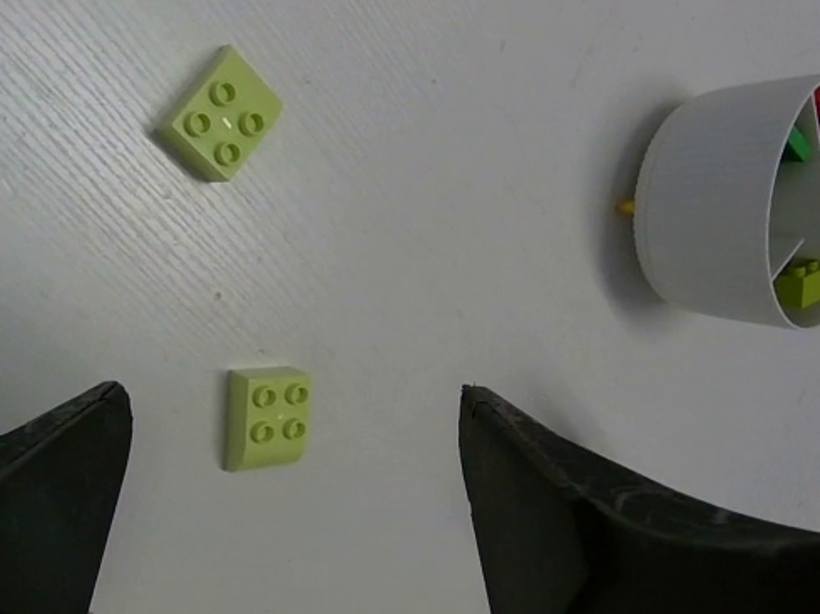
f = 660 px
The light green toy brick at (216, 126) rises 2 centimetres from the table.
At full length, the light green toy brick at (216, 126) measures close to 5 centimetres.
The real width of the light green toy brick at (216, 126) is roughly 3 centimetres.
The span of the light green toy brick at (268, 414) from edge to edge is 4 centimetres.
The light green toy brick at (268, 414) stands 2 centimetres high.
